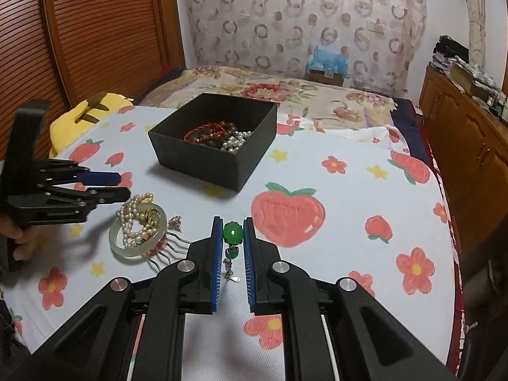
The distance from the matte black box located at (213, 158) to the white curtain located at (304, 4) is 198 centimeters.
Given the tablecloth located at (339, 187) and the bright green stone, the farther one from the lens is the tablecloth.
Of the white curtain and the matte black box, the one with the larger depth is the white curtain.
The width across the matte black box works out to 14 centimeters.
